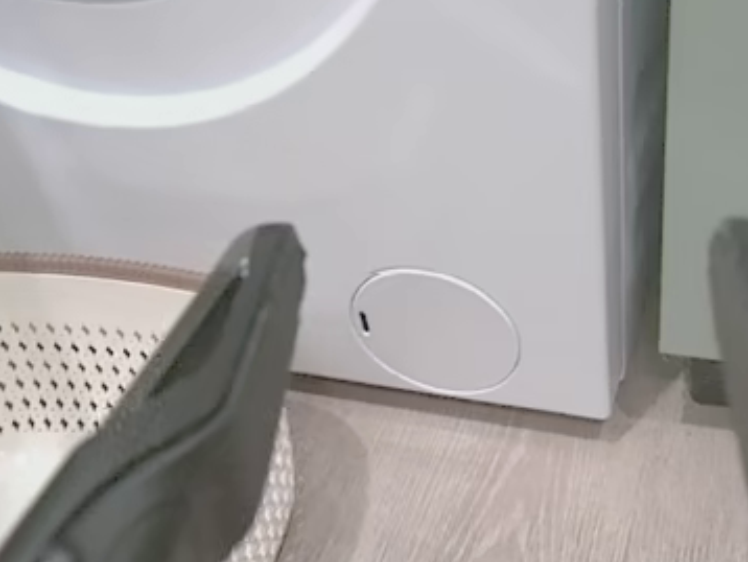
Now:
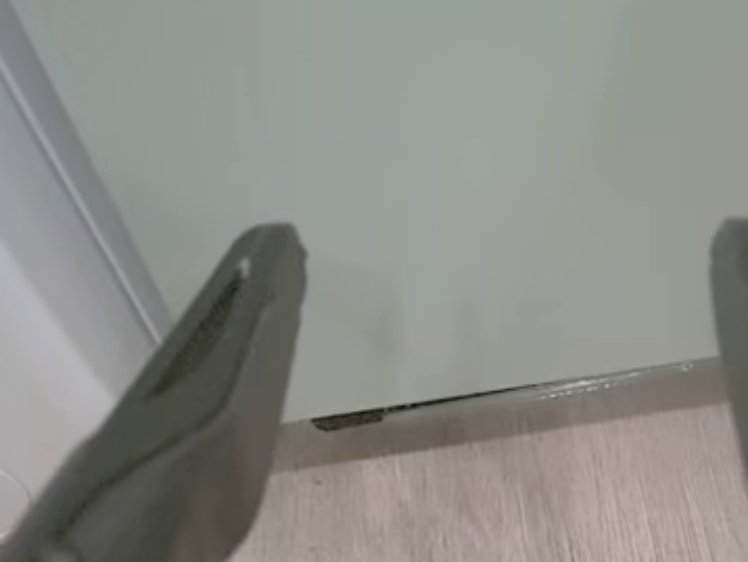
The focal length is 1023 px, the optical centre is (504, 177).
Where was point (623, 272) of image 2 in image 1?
out of view
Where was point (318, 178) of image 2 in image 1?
out of view
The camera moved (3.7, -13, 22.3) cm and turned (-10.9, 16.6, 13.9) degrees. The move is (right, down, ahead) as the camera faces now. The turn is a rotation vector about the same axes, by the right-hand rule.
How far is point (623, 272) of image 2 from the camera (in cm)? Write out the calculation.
In image 1: out of view, so can't triangulate
Depth by eye ≈ 40.6 cm
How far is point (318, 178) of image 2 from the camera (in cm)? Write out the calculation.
In image 1: out of view, so can't triangulate
Depth by eye ≈ 34.2 cm
